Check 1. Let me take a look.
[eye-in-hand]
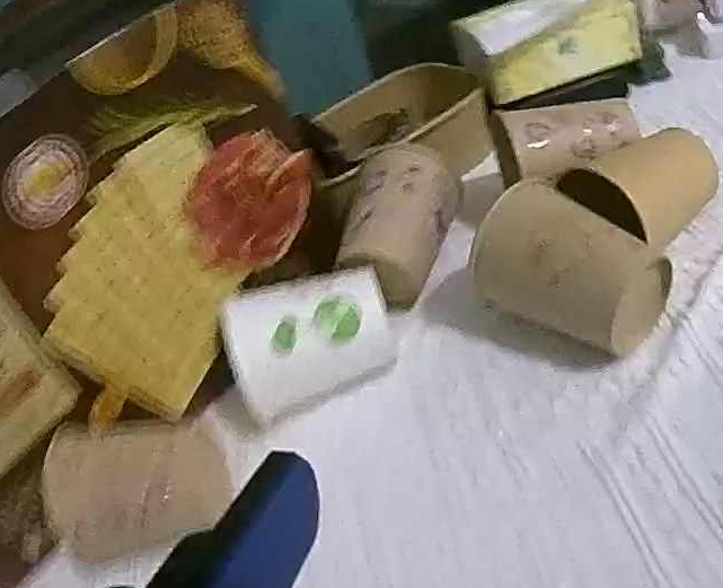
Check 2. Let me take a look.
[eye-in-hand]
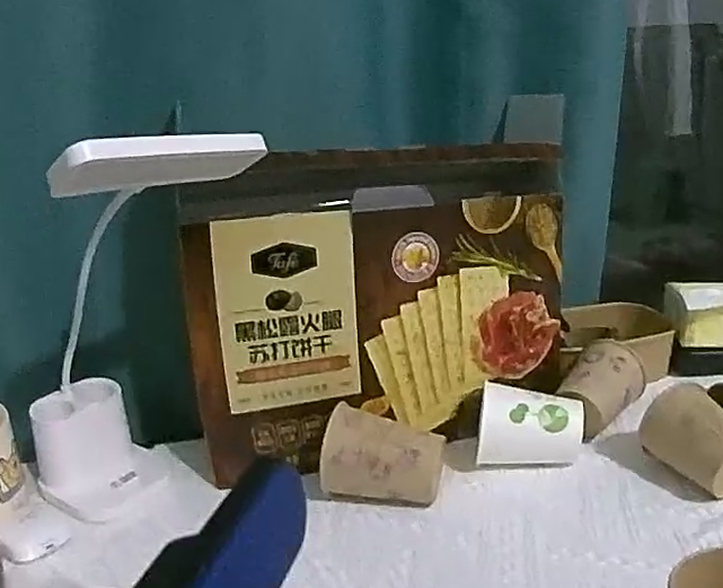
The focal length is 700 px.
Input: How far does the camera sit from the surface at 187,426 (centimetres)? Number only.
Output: 66.8
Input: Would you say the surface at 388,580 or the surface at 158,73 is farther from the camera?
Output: surface at 158,73
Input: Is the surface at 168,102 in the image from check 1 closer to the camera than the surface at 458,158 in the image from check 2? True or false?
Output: True.
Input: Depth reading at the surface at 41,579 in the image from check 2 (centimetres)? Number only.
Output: 42.4
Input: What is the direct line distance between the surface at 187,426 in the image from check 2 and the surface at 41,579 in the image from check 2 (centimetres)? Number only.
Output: 26.0
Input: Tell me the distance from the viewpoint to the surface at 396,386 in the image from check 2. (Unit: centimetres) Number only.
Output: 57.4
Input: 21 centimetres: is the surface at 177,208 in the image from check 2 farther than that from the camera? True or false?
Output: True.
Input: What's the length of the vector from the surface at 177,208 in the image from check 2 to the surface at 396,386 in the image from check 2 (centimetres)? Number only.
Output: 22.8
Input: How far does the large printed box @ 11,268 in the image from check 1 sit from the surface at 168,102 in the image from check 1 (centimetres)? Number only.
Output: 12.5
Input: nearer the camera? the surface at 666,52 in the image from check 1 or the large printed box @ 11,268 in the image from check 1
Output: large printed box @ 11,268 in the image from check 1
